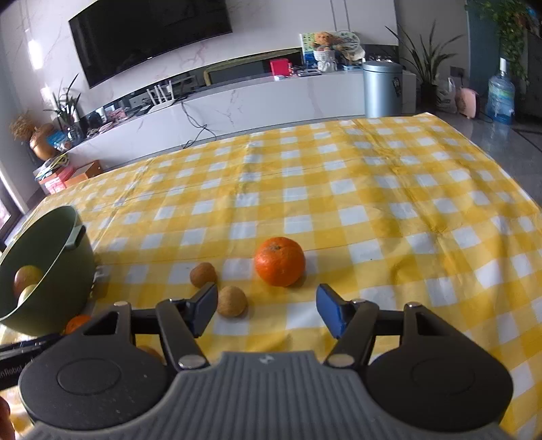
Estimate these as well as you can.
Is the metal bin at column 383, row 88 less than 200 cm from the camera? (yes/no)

yes

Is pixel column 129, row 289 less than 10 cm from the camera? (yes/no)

no

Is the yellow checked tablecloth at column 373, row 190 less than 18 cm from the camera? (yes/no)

no

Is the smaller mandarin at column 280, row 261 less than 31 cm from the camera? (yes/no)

yes

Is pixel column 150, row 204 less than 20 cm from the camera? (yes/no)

no

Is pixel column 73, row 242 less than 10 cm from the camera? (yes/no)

no

